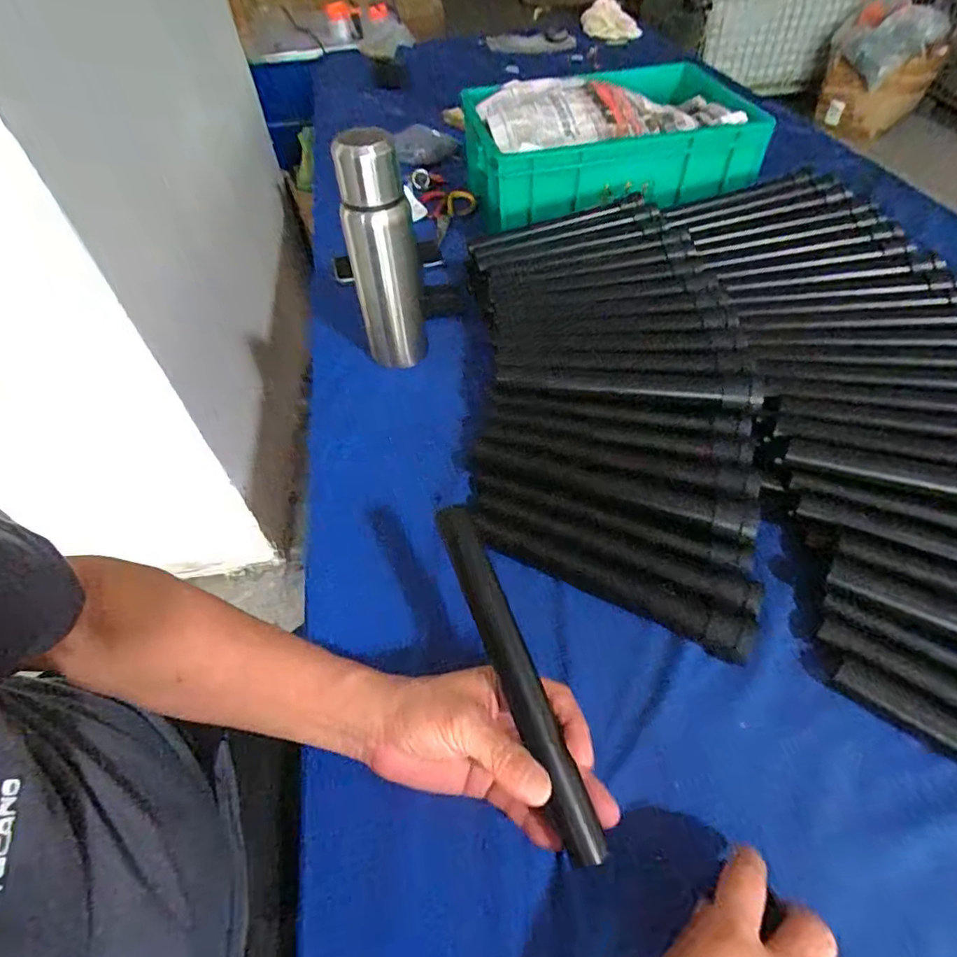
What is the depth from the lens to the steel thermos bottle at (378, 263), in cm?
61.3
